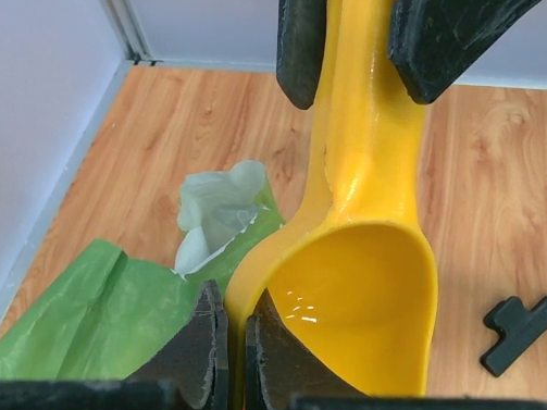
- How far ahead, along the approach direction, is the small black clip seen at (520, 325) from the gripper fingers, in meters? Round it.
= 0.13
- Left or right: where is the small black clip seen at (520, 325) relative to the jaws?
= right
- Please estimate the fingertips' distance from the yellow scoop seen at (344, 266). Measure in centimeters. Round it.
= 4
